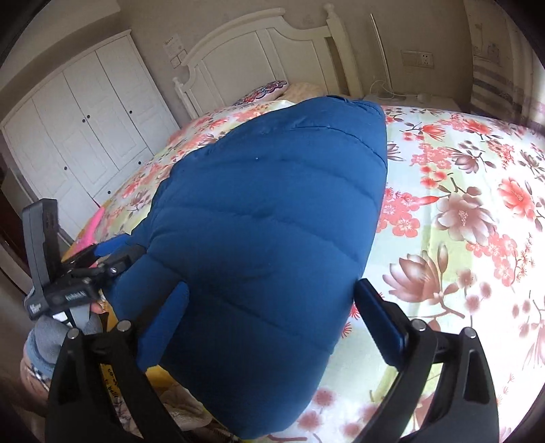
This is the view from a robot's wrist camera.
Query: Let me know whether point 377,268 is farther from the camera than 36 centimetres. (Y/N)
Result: N
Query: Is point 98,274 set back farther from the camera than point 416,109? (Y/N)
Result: N
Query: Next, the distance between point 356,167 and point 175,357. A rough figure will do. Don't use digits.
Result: Eighteen centimetres
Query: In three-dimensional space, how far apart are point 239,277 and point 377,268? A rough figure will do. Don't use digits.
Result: Twelve centimetres
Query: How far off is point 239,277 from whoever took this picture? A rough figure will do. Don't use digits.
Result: Eleven centimetres
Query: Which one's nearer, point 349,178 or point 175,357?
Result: Point 175,357
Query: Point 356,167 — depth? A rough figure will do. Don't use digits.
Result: Fifteen centimetres
